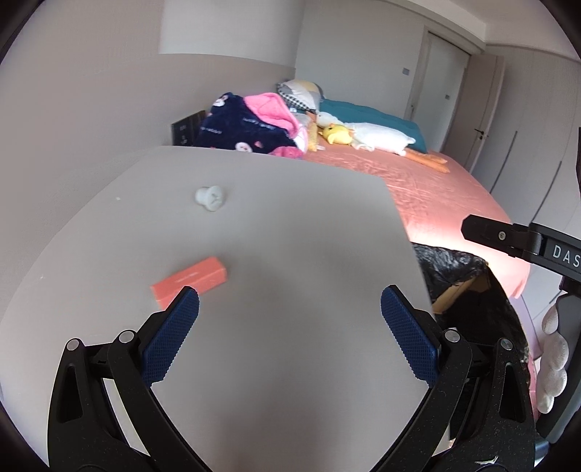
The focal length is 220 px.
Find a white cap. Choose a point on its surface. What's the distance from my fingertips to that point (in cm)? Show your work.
Where the fingertips would meet: pixel (291, 289), depth ~ 13.1 cm
White cap: pixel (211, 197), depth ~ 25.7 cm
Forward = object depth - fingertip depth = 25.7 - 13.1 = 12.6 cm
Right of the fingertips ~ -9.7 cm
Down from the fingertips ~ -7.6 cm
Total distance = sqrt(forward**2 + right**2 + down**2) = sqrt(12.6**2 + (-9.7)**2 + (-7.6)**2) = 17.6 cm
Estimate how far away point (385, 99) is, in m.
2.397
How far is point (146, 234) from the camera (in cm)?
22.3
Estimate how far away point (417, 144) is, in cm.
158.9
